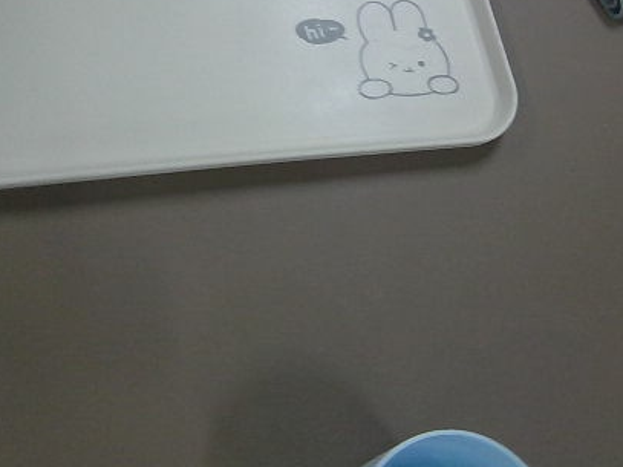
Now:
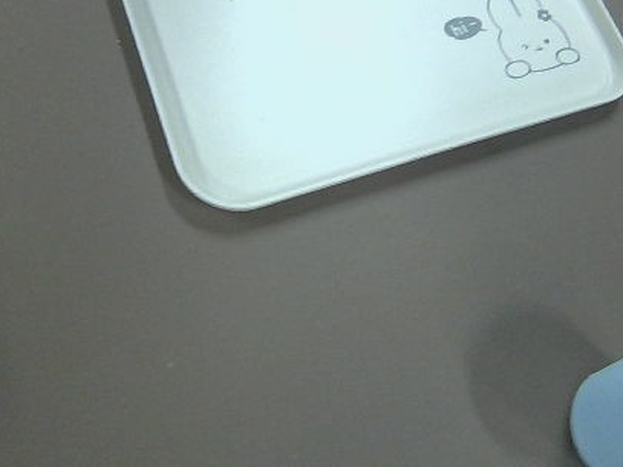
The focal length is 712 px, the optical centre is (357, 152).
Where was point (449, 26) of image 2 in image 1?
[302, 27]
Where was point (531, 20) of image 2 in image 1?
[409, 38]
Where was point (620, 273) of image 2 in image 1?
[436, 349]
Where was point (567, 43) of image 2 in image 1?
[446, 70]
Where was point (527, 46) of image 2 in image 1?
[394, 65]
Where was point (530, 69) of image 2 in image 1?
[390, 91]
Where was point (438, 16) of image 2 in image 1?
[293, 13]
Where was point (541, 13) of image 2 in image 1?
[423, 31]
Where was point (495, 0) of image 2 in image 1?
[369, 8]
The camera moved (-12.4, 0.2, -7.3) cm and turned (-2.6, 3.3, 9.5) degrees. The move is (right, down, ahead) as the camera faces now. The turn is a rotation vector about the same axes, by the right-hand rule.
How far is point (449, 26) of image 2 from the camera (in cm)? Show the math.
Match in image 1: (302, 27)
Lens distortion: small
Corrected for the turn = (302, 27) rotated by (2.6, -3.3, -9.5) degrees = (237, 7)
Disparity in x = 237 − 449 = -212 px
Pixels from centre = 237 − 357 = -120 px
Depth = (focal length × move right − pixels from centre × move ahead) ÷ disparity = (712 × (-12.4) − (-120) × (-7.3)) ÷ (-212) = (-8828.8 − 876) ÷ (-212) = -9704.8 ÷ (-212) = 45.8 cm
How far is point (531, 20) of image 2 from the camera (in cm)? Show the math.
Match in image 1: (409, 38)
Lens distortion: small
Corrected for the turn = (409, 38) rotated by (2.6, -3.3, -9.5) degrees = (346, 1)
Disparity in x = 346 − 531 = -185 px
Pixels from centre = 346 − 357 = -11 px
Depth = (focal length × move right − pixels from centre × move ahead) ÷ disparity = (712 × (-12.4) − (-11) × (-7.3)) ÷ (-185) = (-8828.8 − 80.3) ÷ (-185) = -8909.1 ÷ (-185) = 48.2 cm
